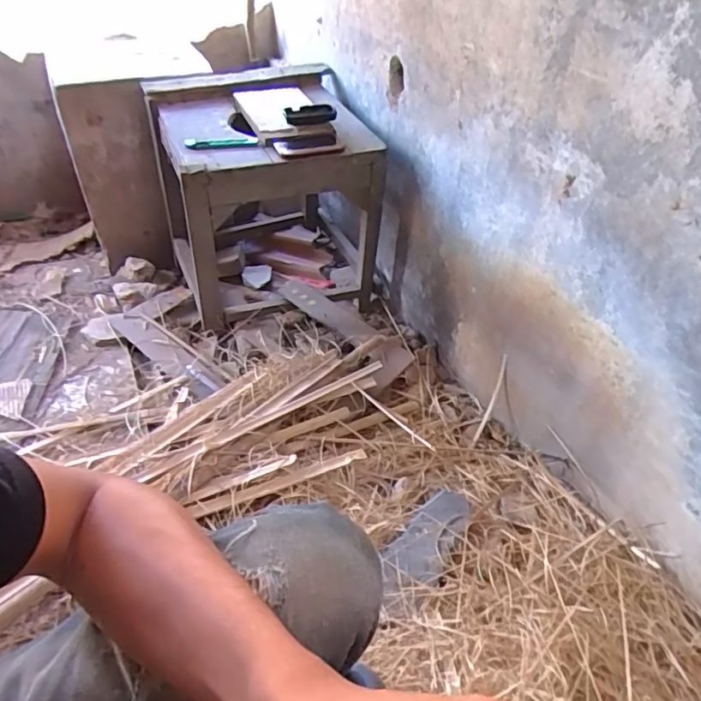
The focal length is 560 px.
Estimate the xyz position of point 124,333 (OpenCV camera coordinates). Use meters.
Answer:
(-0.535, -0.040, 1.326)

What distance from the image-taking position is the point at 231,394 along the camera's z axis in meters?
1.126

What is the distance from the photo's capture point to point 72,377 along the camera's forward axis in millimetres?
1234

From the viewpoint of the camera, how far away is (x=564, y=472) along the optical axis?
3.287 ft

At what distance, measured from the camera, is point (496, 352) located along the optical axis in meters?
1.101

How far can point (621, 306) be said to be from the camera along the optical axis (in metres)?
0.782

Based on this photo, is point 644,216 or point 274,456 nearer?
point 644,216

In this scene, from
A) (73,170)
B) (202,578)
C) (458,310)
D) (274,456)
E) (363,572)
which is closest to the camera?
(202,578)

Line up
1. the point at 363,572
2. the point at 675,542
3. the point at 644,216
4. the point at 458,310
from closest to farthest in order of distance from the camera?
1. the point at 363,572
2. the point at 644,216
3. the point at 675,542
4. the point at 458,310

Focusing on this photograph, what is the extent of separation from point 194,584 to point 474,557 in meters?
0.662

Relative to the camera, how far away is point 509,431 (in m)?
1.122

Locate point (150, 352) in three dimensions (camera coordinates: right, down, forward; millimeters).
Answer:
(-456, 5, 1276)

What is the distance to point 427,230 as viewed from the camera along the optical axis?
1.190m

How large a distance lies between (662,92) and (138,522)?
70.2cm

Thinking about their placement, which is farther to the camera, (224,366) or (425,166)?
(224,366)

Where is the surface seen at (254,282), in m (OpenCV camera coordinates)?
(-0.261, -0.184, 1.514)

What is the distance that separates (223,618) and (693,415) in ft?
2.254

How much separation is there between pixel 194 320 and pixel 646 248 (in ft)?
3.271

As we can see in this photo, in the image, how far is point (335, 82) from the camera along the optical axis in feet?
4.692

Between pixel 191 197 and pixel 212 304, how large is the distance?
291mm

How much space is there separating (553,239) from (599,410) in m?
0.276

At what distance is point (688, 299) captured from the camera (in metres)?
0.692
